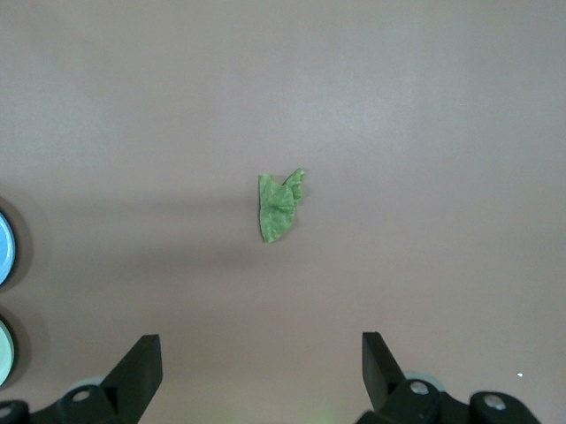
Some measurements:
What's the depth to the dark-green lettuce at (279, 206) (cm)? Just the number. 57.3
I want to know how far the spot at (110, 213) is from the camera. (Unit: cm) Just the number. 59.5
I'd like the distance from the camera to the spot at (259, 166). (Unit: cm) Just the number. 57.9
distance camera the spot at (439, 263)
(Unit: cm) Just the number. 60.7
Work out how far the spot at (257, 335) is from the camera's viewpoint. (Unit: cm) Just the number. 63.3
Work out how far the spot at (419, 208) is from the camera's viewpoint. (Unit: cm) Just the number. 59.0
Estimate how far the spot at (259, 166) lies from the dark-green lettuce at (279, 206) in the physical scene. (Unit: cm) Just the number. 7.6
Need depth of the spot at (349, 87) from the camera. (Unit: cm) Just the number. 55.6
